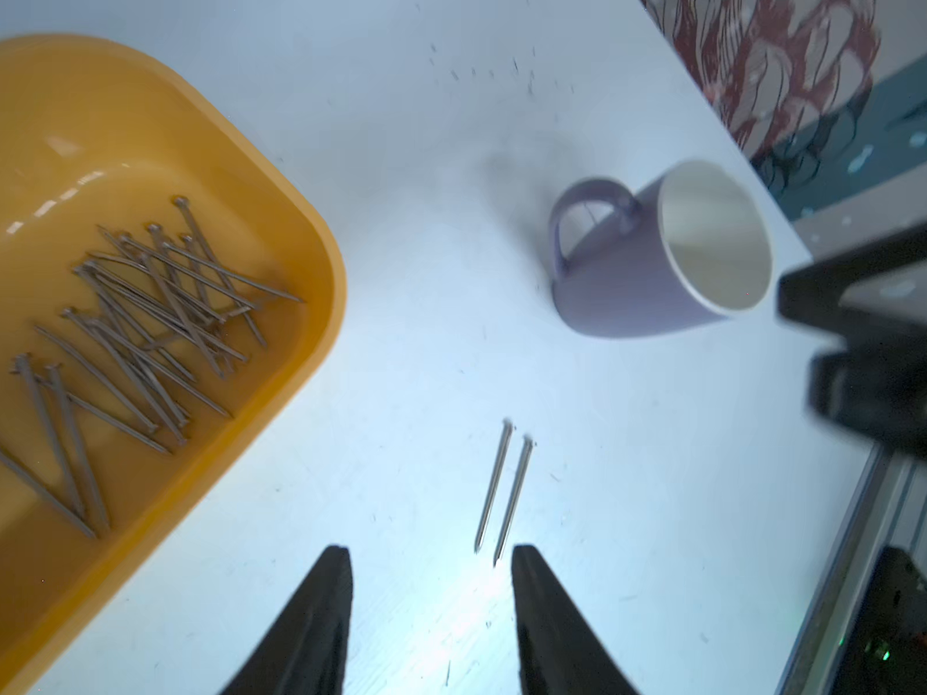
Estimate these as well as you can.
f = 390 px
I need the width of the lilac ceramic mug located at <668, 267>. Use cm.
Looks like 7.3 centimetres.

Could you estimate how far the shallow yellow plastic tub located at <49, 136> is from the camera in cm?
That's 17.3 centimetres.

